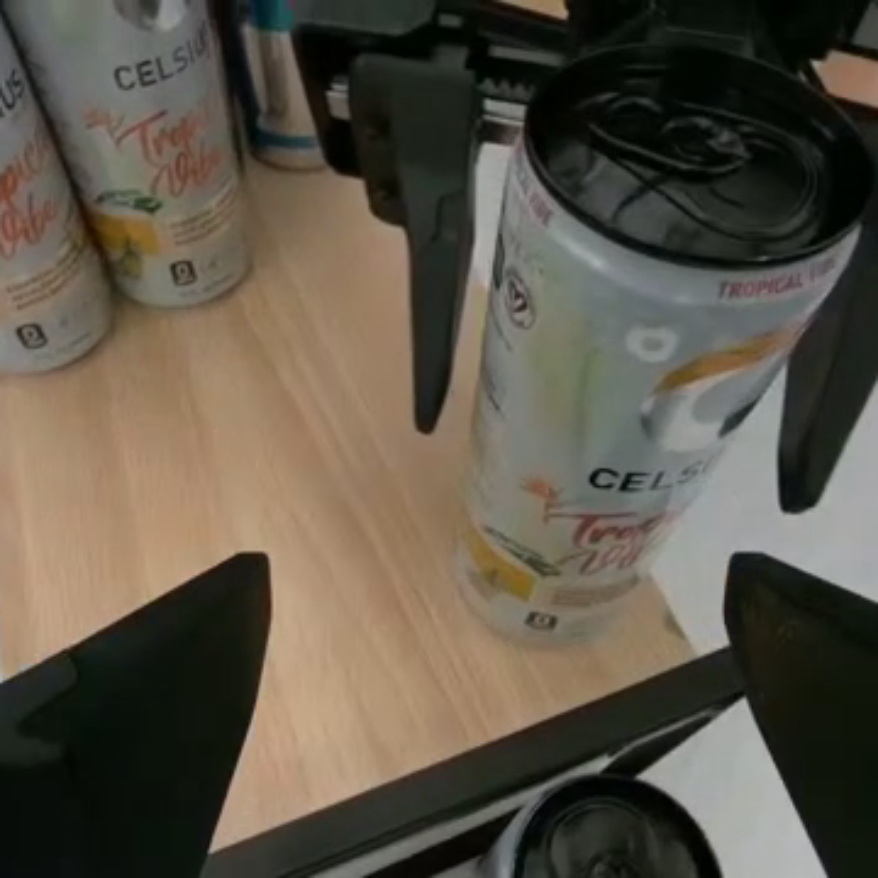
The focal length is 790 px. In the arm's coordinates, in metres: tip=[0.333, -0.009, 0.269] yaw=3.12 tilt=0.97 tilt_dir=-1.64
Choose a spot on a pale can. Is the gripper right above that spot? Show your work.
Pale can: at (681, 218)
Going straight down, the gripper lands at: (438, 760)
Gap right in the picture ≈ 0.027 m
Gap up in the picture ≈ 0.047 m
Picture right, in the arm's axes = (cos(yaw), sin(yaw)) = (cos(3.12), sin(3.12)) = (-1.000, 0.022)
Picture up, in the arm's axes = (-sin(yaw), cos(yaw)) = (-0.022, -1.000)
Move = gap right × picture right + gap up × picture up = 0.027 × (-1.000, 0.022) + 0.047 × (-0.022, -1.000) = (-0.028, -0.046) m
Goal = tip + move = (0.333, -0.009) + (-0.028, -0.046) = (0.305, -0.055) m
Distance to move = √((-0.028)² + (-0.046)²) = 0.054 m
Lined up (within 0.02 m)? 0.054 ≥ 0.02, so no
